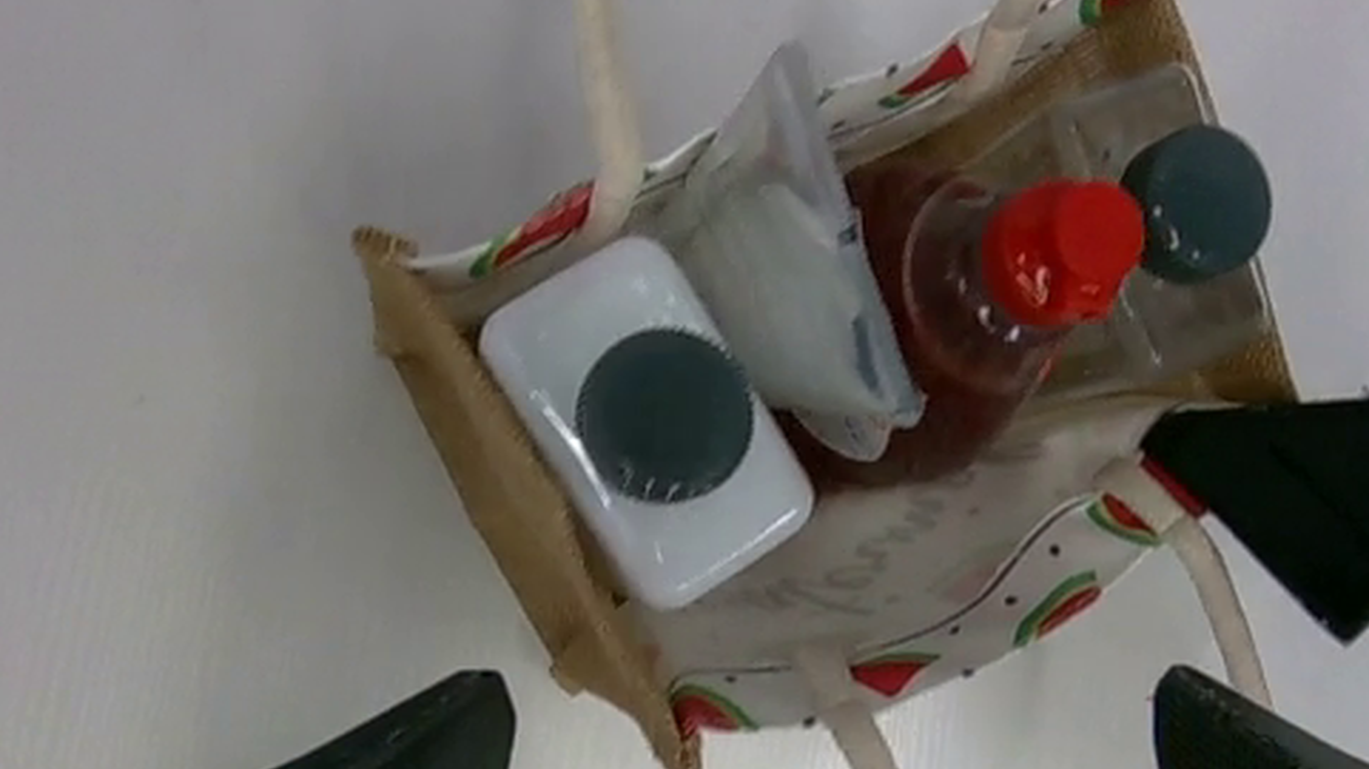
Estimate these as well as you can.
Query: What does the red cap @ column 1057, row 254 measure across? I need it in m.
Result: 0.032 meters.
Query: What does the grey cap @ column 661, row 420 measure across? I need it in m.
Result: 0.035 meters.
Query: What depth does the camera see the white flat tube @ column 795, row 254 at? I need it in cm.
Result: 23.5 centimeters.
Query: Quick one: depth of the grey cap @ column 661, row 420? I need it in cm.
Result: 22.4 centimeters.
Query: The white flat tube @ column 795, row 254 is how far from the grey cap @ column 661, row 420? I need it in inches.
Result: 1.8 inches.
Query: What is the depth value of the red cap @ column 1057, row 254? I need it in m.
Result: 0.223 meters.
